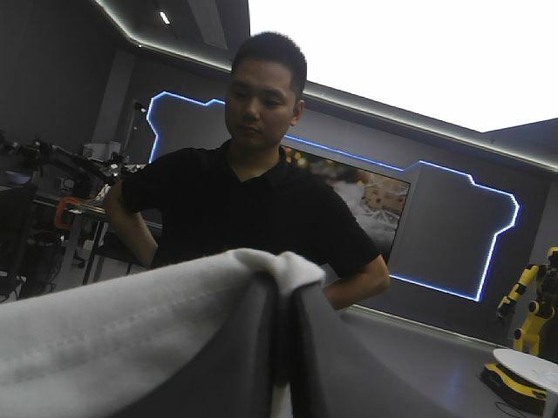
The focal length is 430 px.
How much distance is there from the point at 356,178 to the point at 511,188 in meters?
2.004

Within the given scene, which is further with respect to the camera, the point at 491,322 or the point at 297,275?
the point at 491,322

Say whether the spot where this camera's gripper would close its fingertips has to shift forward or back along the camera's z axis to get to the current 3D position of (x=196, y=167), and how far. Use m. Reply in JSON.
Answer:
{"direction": "forward", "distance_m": 0.899}

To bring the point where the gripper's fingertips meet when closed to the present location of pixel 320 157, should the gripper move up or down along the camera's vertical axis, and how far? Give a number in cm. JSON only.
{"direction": "up", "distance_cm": 47.1}

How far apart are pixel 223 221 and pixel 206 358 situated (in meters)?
0.923

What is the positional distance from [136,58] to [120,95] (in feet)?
1.703

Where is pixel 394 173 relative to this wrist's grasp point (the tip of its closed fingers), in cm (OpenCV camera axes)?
(156.8, -23.7, 568.1)

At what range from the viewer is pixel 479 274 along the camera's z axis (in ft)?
18.426

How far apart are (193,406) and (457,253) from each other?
6.121 meters

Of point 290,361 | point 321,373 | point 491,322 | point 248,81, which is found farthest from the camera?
point 491,322

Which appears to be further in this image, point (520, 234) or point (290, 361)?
point (520, 234)

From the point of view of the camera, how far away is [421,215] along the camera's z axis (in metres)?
5.718

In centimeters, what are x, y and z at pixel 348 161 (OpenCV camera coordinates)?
(96.3, -37.5, 588.5)

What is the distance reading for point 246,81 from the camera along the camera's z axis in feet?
2.856

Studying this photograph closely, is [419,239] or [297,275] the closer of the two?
[297,275]

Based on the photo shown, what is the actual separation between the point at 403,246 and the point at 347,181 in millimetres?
1123

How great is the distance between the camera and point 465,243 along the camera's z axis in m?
5.660

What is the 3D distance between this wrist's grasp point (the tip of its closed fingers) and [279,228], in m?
0.874

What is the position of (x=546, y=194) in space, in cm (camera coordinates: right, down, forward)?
(349.5, 7.5, 566.7)

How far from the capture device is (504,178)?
5.701 metres

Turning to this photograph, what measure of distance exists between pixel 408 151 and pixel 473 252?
1570 millimetres

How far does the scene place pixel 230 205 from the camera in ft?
3.254

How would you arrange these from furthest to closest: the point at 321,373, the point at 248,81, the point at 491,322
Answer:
the point at 491,322, the point at 248,81, the point at 321,373

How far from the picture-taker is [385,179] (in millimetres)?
5829

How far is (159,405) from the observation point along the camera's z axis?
0.200 feet

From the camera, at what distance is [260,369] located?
76 mm

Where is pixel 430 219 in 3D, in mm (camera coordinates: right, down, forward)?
(2009, 409, 5703)
